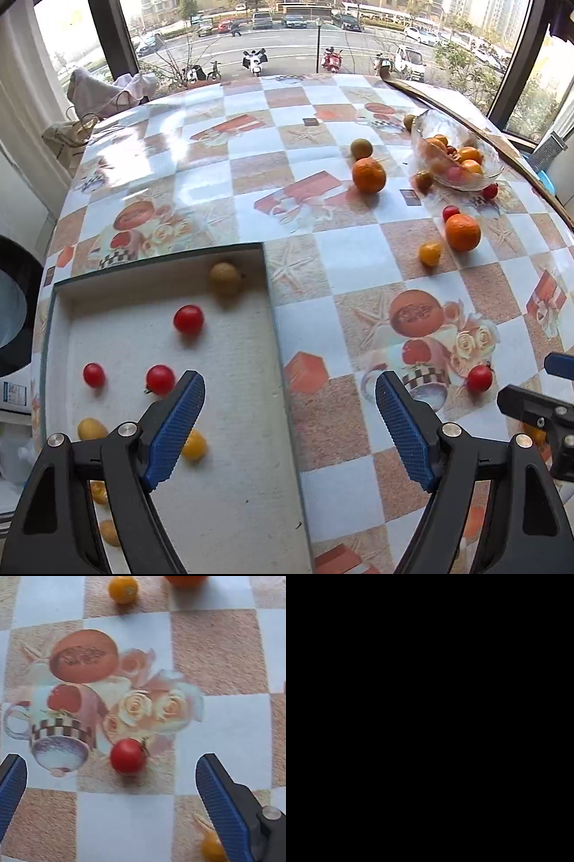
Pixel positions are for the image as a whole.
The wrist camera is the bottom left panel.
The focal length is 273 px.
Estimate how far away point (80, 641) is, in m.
0.201
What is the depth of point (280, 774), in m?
0.147
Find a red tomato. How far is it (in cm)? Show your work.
Location: (127, 756)
Edge pixels: (110, 751), (146, 763)
Span in the image = √((146 − 110)² + (763 − 751)²) = 38 px
Actual span ≈ 2.3 cm
Distance = focal length × actual span ÷ span in the image = 273 × 2.3 ÷ 38 = 16.5 cm
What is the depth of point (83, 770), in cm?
17.9
